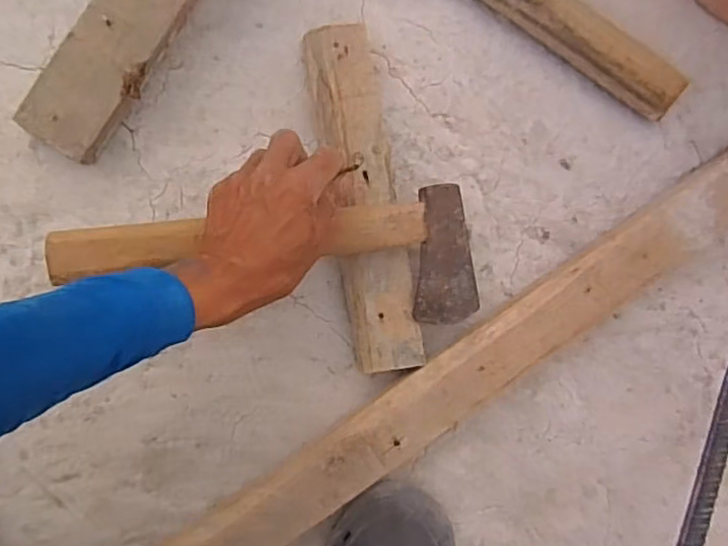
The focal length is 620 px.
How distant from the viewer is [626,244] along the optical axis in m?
0.561

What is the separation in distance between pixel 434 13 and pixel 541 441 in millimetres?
415

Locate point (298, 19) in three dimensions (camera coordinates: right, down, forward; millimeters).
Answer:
(-60, -232, 567)

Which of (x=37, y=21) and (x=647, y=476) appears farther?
(x=647, y=476)

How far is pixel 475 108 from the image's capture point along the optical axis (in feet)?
1.921

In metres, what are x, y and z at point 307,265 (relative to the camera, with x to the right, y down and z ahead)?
(-0.040, -0.005, 0.435)

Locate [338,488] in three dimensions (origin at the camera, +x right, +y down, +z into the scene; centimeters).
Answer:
(-2.2, 17.9, 51.6)

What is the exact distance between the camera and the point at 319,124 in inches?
21.62

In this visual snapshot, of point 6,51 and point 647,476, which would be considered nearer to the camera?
point 6,51

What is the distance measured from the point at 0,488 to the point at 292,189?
1.167ft

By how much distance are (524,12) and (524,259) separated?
229 mm

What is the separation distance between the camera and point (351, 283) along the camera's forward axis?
544 millimetres

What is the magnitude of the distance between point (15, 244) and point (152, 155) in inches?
5.32

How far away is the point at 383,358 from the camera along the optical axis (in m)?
0.537

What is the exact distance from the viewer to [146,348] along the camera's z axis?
0.362 meters

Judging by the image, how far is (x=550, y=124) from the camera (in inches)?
23.57

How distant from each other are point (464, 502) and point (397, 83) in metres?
0.392

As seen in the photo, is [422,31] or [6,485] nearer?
[6,485]

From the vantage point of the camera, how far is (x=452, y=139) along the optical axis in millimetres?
580

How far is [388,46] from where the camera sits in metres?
0.574

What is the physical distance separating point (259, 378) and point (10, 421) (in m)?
0.257
